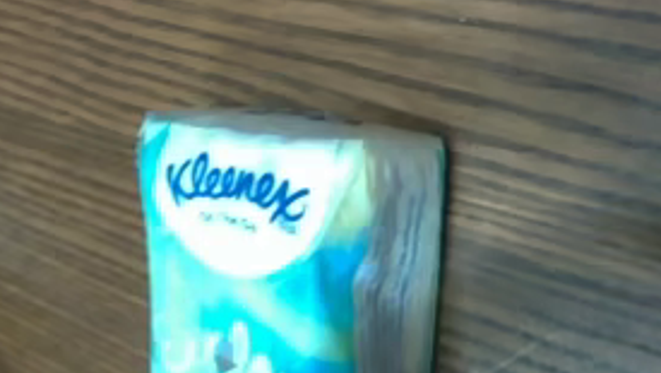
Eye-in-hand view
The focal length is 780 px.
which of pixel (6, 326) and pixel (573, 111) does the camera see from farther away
Pixel (6, 326), I'd say.

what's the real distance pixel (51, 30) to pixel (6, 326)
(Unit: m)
0.089 meters

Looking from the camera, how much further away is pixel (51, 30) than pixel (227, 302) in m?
Depth difference is 0.053 meters.

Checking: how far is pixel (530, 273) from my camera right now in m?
I'd estimate 0.137 meters.

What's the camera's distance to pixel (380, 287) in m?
It's roughly 0.130 meters from the lens.

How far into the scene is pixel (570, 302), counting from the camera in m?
0.135 meters, roughly.

